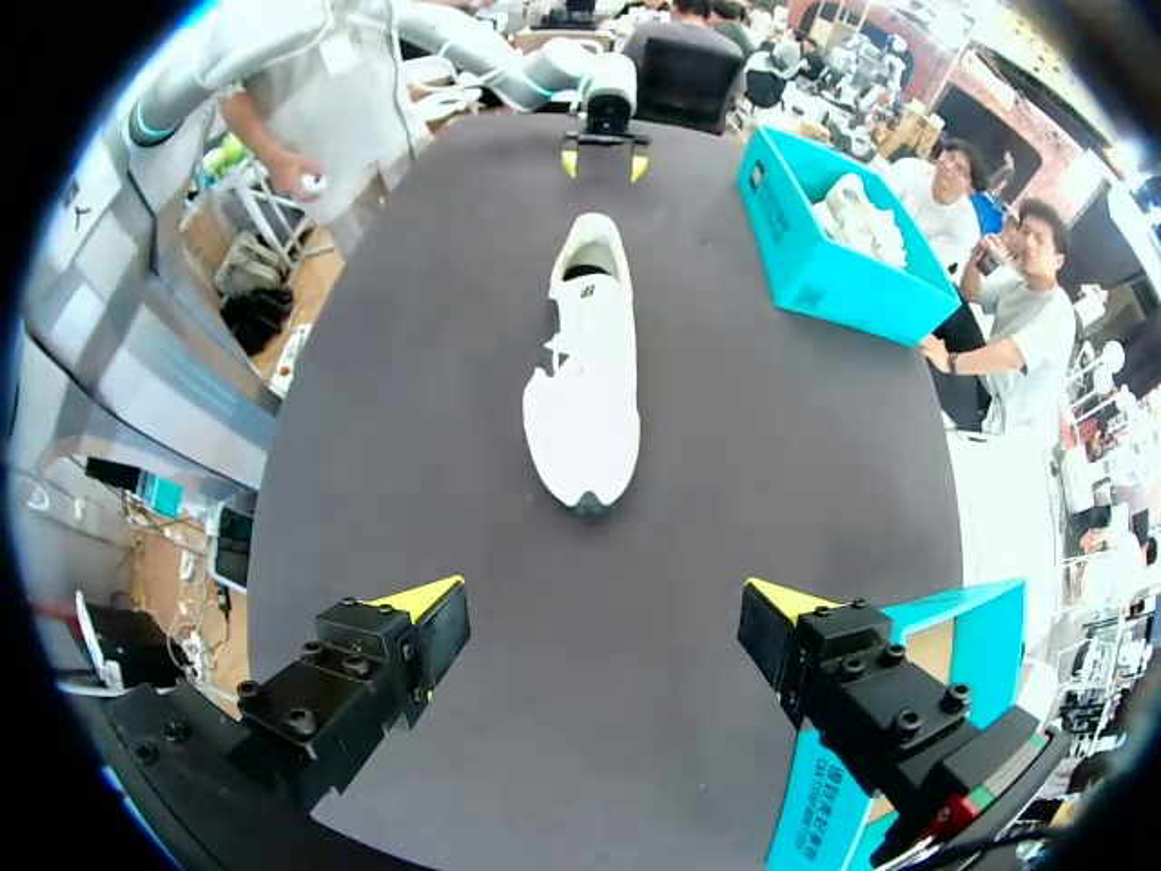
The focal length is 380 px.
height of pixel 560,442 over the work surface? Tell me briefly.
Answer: Pixel 560,442 is 55 mm above the work surface.
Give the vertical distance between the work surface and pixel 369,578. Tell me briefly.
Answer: Pixel 369,578 is 0 mm above the work surface.
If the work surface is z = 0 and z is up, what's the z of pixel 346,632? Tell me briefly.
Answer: Measured up from the work surface, pixel 346,632 is at 280 mm.
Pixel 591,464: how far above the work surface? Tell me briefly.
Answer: Measured up from the work surface, pixel 591,464 is at 60 mm.
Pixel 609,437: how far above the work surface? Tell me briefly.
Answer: Pixel 609,437 is 64 mm above the work surface.
